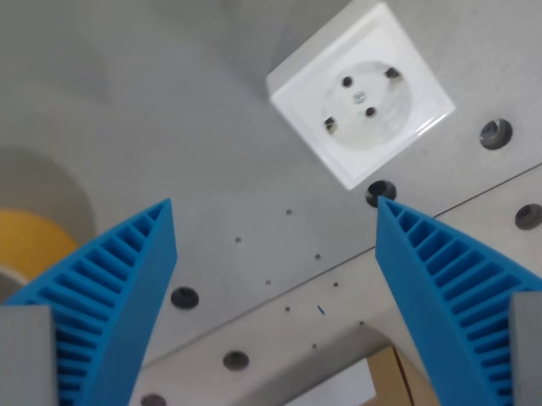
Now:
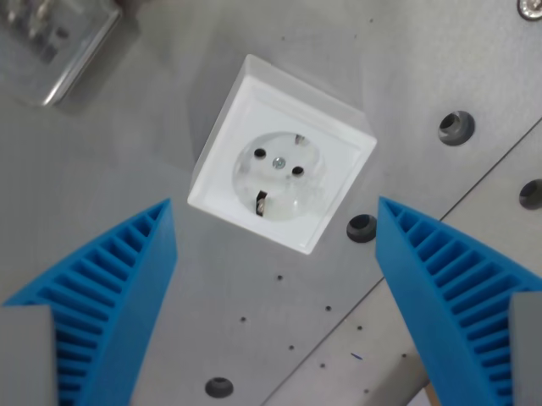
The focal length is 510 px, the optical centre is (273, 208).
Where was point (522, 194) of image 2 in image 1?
[517, 214]
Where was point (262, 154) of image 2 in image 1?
[349, 84]
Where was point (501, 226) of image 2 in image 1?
[491, 234]
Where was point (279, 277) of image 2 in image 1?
[289, 212]
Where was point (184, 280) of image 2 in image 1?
[202, 182]
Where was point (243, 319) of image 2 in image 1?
[238, 239]
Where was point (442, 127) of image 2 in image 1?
[482, 130]
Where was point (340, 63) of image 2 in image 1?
[432, 34]
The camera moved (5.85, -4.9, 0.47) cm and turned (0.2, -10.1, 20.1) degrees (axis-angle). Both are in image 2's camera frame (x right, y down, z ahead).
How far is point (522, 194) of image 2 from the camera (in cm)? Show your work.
Match in image 1: (517, 214)
Lens distortion: small
With the camera's turn undone = (517, 214) rotated by (-0.2, 10.1, -20.1) degrees = (623, 106)
Disparity in x = 623 - 522 = 101 px
Pixels from centre = 623 - 273 = 350 px
Depth = (focal length * move right - pixels from centre * move ahead) / disparity = (510 * 5.85 - 350 * 0.47) / 101 = (2983.5 - 164.5) / 101 = 2819 / 101 = 27.9 cm
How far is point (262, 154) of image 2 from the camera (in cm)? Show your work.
Match in image 1: (349, 84)
Lens distortion: small
With the camera's turn undone = (349, 84) rotated by (-0.2, 10.1, -20.1) degrees = (393, 46)
Disparity in x = 393 - 262 = 131 px
Pixels from centre = 393 - 273 = 120 px
Depth = (focal length * move right - pixels from centre * move ahead) / disparity = (510 * 5.85 - 120 * 0.47) / 131 = (2983.5 - 56.4) / 131 = 2927.1 / 131 = 22.3 cm
